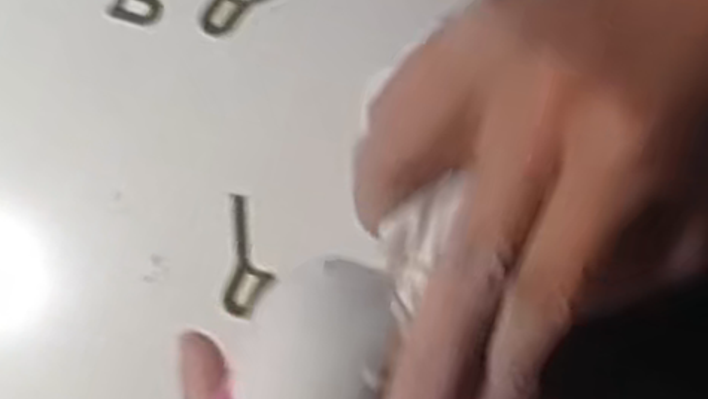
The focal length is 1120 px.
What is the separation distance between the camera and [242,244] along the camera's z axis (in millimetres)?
383

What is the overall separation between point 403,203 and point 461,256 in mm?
26

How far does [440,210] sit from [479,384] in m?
0.044

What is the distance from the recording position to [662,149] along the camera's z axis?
26.2cm

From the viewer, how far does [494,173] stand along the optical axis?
265 millimetres

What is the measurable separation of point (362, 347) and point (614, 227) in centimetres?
6.6

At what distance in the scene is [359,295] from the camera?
0.908 ft

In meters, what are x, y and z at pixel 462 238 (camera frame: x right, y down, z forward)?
(0.026, 0.009, 0.267)

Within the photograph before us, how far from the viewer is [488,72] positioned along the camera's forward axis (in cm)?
27.4

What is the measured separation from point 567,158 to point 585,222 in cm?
1.6

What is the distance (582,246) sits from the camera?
266 millimetres

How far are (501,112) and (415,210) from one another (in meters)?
0.037

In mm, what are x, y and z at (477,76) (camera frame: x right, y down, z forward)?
(30, -30, 273)

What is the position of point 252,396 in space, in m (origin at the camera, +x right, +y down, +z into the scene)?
(-0.024, 0.046, 0.270)

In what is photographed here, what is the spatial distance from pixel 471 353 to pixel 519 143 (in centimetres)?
5.2

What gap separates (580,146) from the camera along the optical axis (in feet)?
0.859

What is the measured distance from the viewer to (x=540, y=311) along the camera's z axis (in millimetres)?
271

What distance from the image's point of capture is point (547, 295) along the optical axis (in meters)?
0.270
